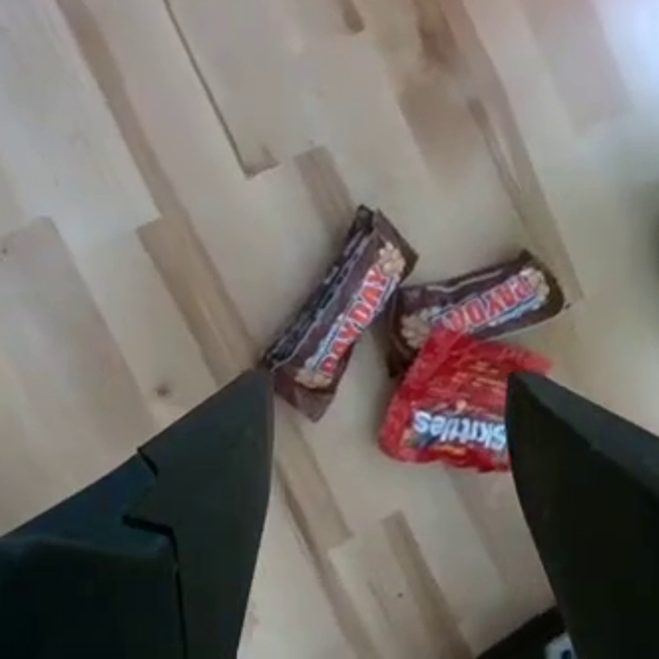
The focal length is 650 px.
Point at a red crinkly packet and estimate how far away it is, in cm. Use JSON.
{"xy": [442, 421], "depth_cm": 32.5}
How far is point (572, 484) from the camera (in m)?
0.085
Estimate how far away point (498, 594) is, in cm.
34.7
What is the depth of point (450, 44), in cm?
33.6
